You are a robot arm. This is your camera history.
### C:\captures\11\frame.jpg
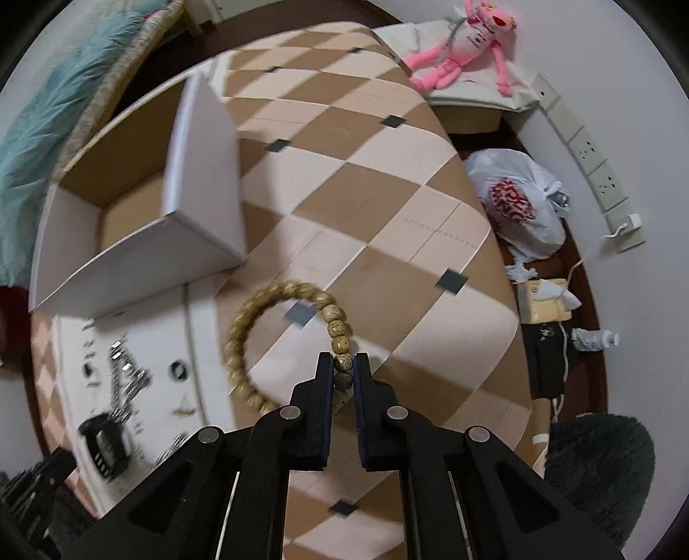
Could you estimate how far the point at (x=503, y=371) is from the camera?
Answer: 123 mm
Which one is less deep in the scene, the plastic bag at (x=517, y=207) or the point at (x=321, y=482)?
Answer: The point at (x=321, y=482)
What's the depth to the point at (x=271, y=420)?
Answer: 71 mm
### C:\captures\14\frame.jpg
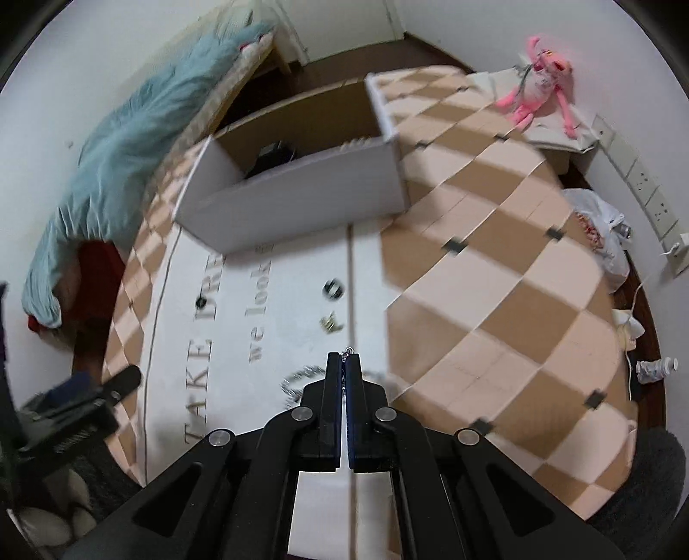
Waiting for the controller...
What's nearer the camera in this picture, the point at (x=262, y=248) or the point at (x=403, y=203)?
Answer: The point at (x=403, y=203)
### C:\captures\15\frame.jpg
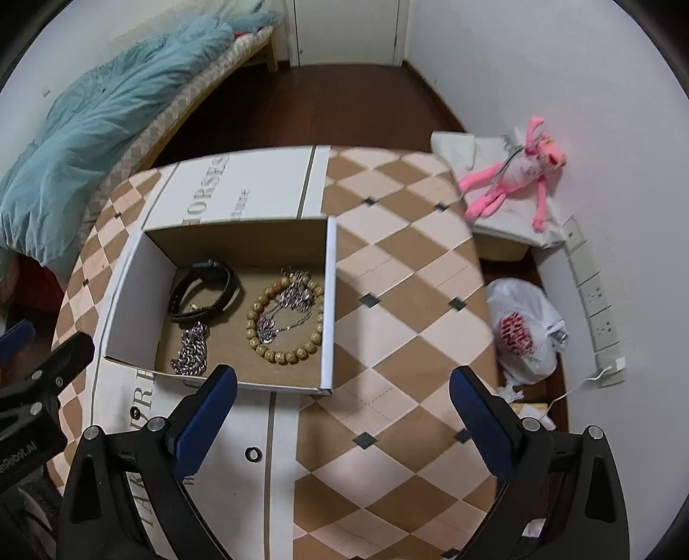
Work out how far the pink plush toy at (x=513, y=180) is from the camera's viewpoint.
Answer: 588 mm
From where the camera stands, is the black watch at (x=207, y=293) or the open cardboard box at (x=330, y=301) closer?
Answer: The open cardboard box
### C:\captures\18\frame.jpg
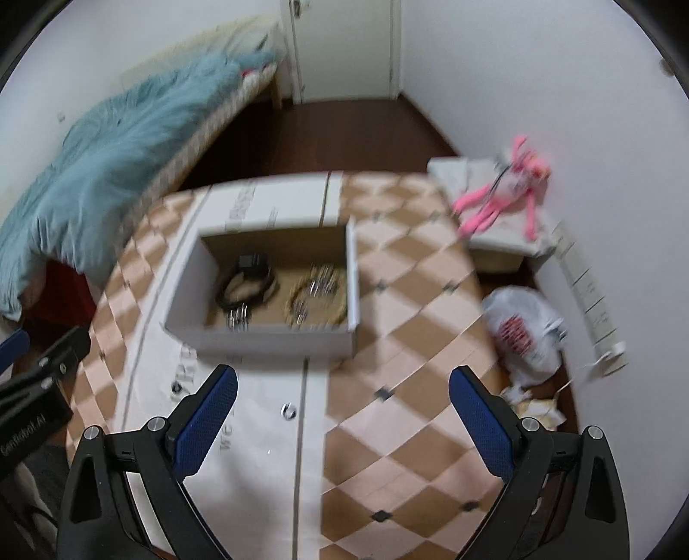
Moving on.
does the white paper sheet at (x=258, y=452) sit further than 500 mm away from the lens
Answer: Nope
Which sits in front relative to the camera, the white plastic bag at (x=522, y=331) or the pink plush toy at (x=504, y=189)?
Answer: The white plastic bag
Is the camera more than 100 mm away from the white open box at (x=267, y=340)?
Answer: Yep
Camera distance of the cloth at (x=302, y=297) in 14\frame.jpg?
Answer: 195 mm
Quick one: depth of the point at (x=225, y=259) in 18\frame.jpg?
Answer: 307 mm
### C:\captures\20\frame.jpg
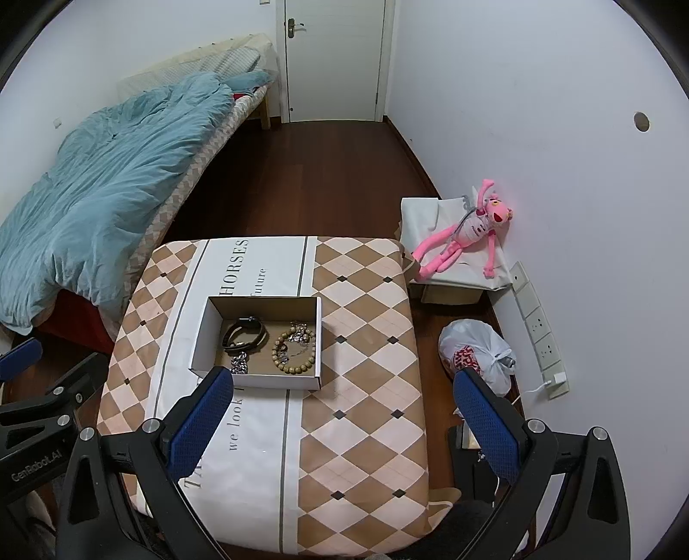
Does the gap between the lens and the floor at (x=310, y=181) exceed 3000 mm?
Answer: Nope
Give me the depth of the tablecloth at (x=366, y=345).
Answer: 416 mm
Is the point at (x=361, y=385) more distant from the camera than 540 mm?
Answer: Nope
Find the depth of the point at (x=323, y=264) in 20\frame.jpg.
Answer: 508 mm
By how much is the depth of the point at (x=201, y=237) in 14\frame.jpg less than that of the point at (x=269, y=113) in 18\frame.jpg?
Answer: 1601 mm
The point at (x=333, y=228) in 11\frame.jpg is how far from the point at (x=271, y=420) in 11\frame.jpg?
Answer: 108 mm
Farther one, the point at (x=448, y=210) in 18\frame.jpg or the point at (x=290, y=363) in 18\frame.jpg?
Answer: The point at (x=448, y=210) in 18\frame.jpg
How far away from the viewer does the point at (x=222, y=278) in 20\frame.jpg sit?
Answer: 481 mm
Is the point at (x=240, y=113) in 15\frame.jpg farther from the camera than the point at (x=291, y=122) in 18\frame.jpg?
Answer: Nope
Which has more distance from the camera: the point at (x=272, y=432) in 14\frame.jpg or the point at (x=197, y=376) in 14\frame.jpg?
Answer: The point at (x=197, y=376) in 14\frame.jpg
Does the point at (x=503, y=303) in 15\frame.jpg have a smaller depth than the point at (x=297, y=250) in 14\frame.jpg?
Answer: Nope
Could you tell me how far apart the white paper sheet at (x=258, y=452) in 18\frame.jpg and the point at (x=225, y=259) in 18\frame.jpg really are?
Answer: 224 mm
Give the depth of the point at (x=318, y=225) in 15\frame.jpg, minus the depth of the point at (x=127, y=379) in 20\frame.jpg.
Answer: -152 mm
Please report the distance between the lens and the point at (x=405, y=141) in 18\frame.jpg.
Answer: 1394 mm
